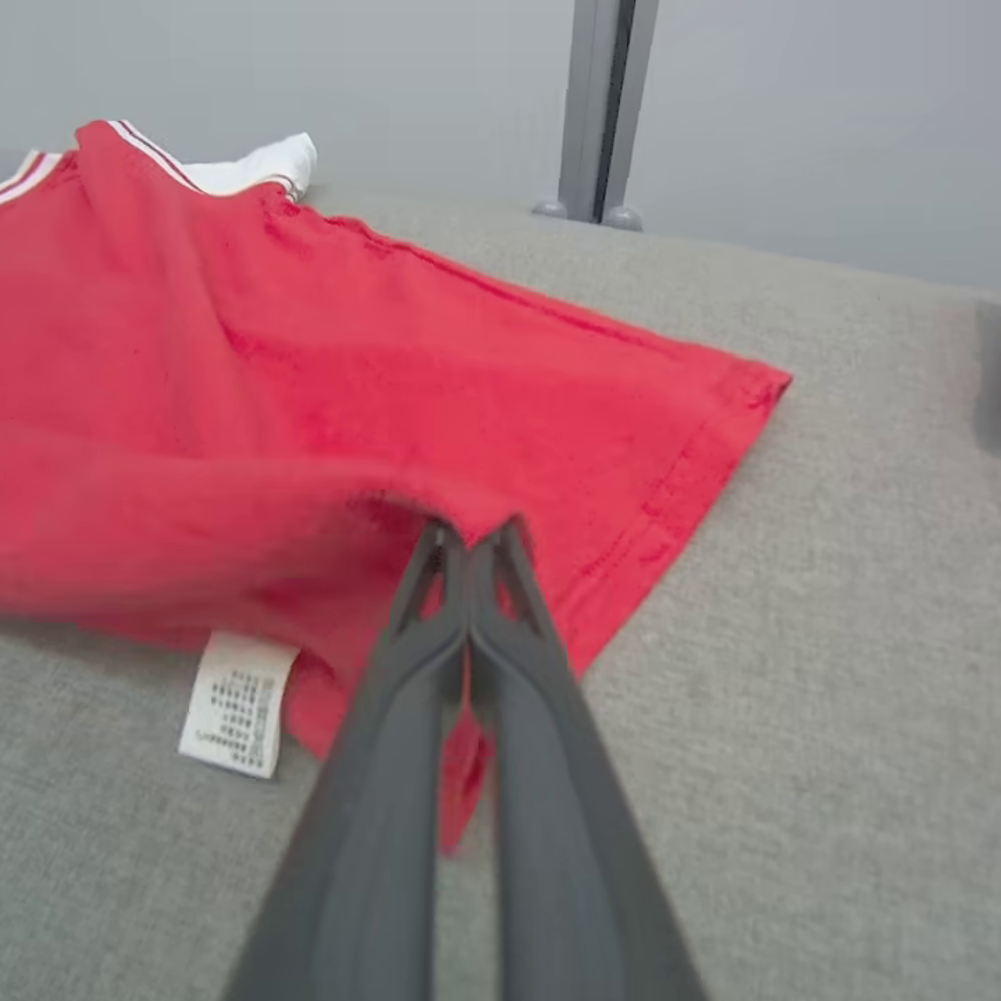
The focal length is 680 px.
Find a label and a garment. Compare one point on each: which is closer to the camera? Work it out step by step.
Label: pixel (246, 665), depth ~ 16.4 cm
Garment: pixel (123, 398), depth ~ 24.0 cm
Depths: 16.4 < 24.0
Closer to the camera: label
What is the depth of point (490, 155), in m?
0.635
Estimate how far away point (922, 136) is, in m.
0.515
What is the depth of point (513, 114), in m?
0.604
